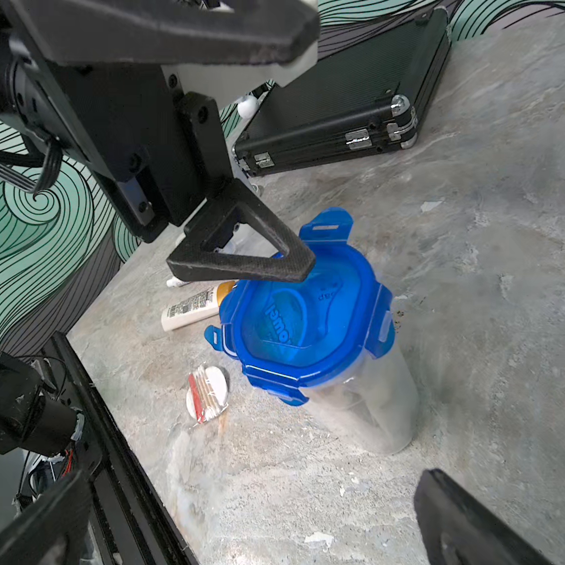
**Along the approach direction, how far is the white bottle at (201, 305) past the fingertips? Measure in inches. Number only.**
13.3

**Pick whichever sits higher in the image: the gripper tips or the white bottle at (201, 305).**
the white bottle at (201, 305)

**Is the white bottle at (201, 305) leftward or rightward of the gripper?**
left

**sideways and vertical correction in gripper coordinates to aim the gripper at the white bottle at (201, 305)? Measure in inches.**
2.4 left, 4.9 down

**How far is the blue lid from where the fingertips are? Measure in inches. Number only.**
3.9

